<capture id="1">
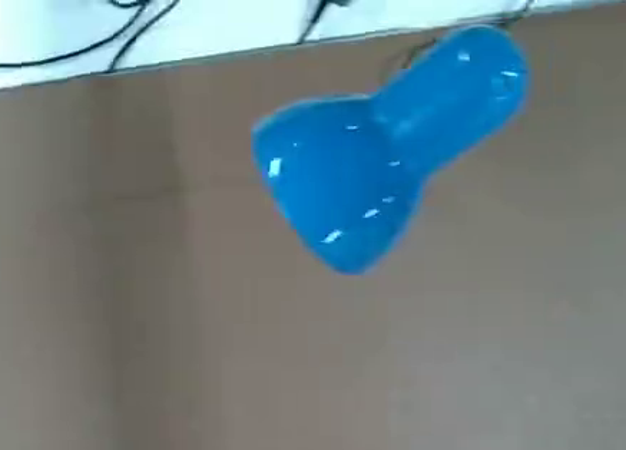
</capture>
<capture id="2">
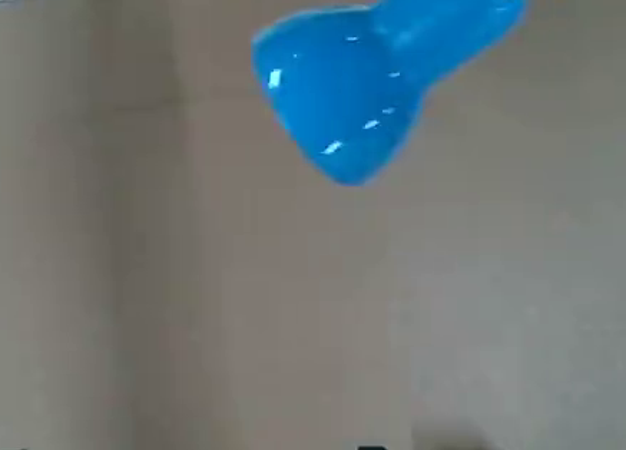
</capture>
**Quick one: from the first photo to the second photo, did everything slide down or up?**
up

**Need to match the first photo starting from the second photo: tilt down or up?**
up

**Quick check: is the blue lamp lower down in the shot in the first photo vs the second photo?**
yes

